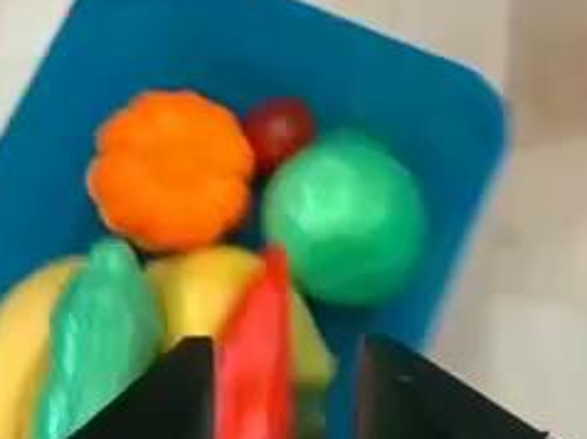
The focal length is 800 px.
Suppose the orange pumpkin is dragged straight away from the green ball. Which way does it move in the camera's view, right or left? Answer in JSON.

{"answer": "left"}

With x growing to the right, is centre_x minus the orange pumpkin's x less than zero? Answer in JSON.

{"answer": "no"}

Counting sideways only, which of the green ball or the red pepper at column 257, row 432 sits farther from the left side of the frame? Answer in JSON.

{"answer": "the green ball"}

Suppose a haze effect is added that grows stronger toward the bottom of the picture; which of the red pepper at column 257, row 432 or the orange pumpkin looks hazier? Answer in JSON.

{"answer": "the red pepper"}

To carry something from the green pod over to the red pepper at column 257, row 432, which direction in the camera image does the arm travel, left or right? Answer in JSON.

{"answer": "right"}

